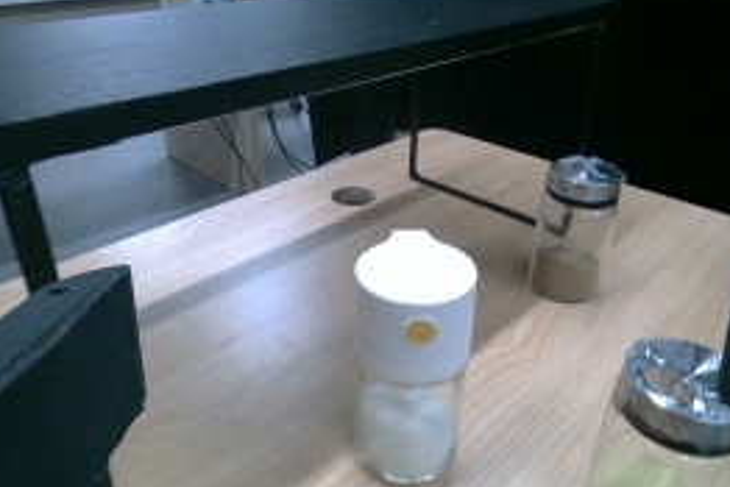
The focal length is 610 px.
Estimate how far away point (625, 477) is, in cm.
28.8
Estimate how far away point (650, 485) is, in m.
0.278
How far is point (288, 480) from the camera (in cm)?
35.9
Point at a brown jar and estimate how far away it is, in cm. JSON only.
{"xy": [575, 229], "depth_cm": 48.8}
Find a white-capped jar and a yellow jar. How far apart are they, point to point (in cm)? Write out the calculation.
White-capped jar: pixel (413, 357), depth ≈ 29.6 cm
Yellow jar: pixel (661, 457), depth ≈ 26.8 cm
Difference across the image ≈ 11.5 cm
Depth difference = 29.6 - 26.8 = 2.8 cm
Distance = sqrt(difference across the image^2 + depth difference^2) = sqrt(11.5^2 + 2.8^2) = 11.8 cm
